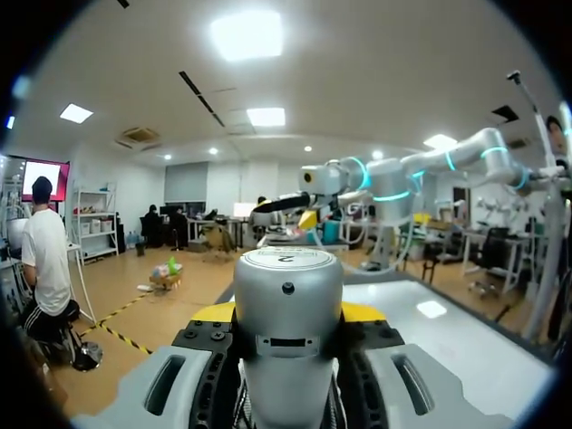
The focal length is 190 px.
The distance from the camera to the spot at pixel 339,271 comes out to 8 centimetres.
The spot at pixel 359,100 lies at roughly 230 centimetres from the camera.
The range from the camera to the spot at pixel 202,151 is 430 centimetres.
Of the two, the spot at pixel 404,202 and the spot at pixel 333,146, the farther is the spot at pixel 333,146.
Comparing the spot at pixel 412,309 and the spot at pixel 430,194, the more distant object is the spot at pixel 430,194.
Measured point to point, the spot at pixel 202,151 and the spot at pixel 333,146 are 315 centimetres apart.
